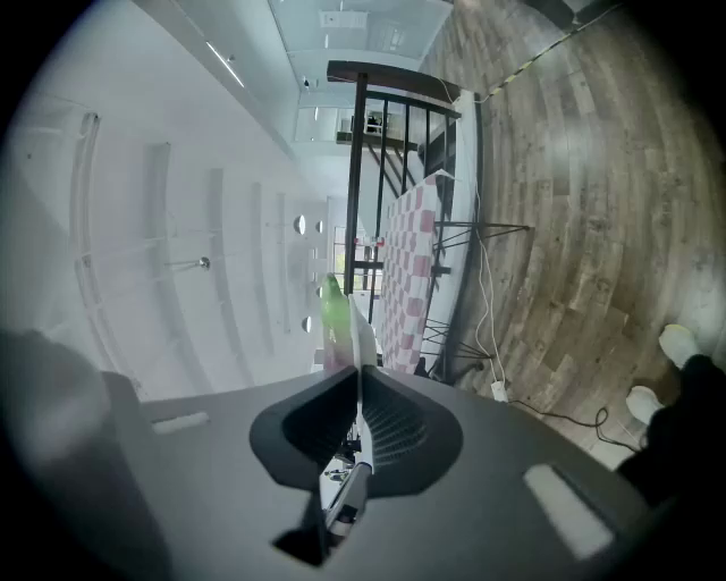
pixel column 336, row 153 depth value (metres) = 3.191
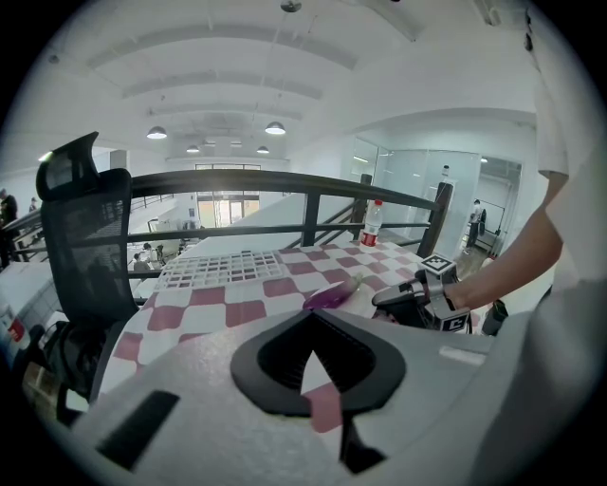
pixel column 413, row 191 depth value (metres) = 3.269
